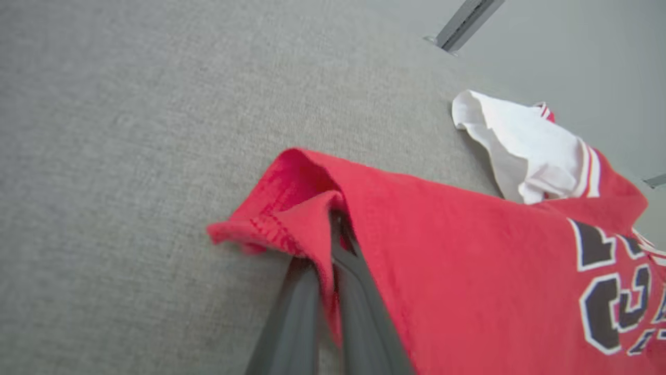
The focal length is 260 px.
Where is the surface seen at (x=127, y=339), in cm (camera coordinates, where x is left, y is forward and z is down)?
(7.2, 8.6, 4.9)

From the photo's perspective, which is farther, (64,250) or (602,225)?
(602,225)

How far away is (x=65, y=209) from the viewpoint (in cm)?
9.3

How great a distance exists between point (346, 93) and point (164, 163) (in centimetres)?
12.1

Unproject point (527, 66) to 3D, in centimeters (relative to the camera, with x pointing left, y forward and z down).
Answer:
(-48.7, 61.4, -33.3)

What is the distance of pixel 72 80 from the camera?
0.371ft

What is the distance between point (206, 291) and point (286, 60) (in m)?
0.149

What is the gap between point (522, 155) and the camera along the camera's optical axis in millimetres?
178

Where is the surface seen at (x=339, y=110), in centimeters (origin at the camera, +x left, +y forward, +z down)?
(-0.4, 16.7, -5.8)

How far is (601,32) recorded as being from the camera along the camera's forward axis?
0.515 metres

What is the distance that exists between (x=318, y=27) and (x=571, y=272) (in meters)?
0.250

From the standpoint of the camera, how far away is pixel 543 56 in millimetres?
585

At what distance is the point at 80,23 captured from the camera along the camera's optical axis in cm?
12.7

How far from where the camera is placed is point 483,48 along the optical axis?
600 millimetres

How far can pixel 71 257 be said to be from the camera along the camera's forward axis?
8.8 cm

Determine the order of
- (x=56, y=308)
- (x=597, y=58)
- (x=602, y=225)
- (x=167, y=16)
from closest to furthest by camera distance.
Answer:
(x=56, y=308), (x=167, y=16), (x=602, y=225), (x=597, y=58)

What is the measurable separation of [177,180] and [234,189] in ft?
0.080

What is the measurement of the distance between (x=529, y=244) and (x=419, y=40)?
0.233m

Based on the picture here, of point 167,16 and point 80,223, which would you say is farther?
point 167,16

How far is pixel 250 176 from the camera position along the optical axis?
0.125 metres

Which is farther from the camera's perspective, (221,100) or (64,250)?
(221,100)

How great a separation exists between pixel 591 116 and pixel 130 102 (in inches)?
41.34

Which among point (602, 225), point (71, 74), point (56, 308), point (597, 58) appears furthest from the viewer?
point (597, 58)
